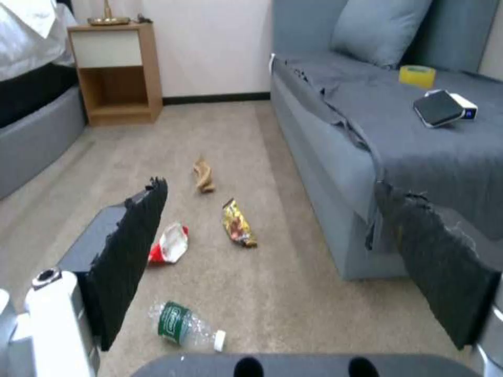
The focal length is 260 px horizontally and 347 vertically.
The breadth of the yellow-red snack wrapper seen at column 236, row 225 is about 7.2 cm.
